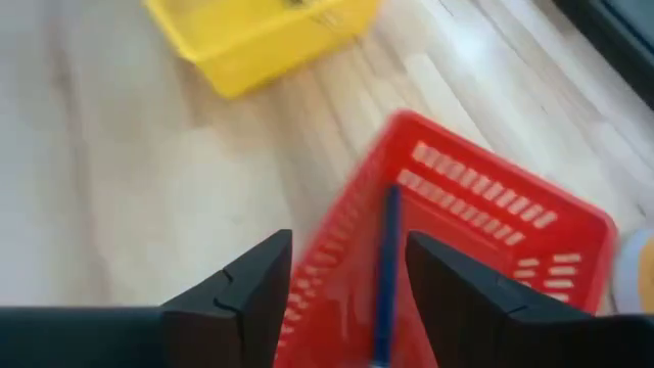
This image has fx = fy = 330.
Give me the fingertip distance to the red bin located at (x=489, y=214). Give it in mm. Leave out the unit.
113
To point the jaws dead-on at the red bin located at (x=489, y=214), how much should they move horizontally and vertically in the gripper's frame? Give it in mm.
right 82; down 24
